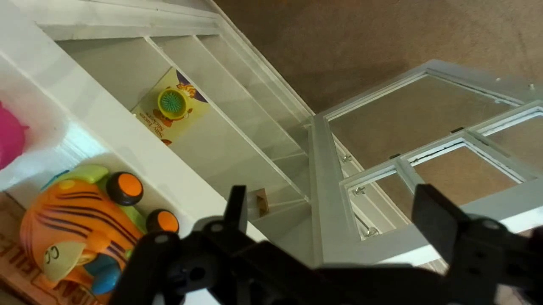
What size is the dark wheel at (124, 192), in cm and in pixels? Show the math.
Physical size ~ 2.6 cm
Edges: (124, 172), (124, 205)
Apparent size = 205 - 172 = 33 px
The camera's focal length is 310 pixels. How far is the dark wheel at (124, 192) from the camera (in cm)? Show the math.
Distance = focal length * physical size / apparent size = 310 * 2.6 / 33 = 24.4 cm
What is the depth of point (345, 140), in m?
1.10
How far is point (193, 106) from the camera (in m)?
0.58
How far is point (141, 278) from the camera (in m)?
0.09
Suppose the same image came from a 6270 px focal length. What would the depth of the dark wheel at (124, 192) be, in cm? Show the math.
Distance = focal length * physical size / apparent size = 6270 * 2.6 / 33 = 494.0 cm
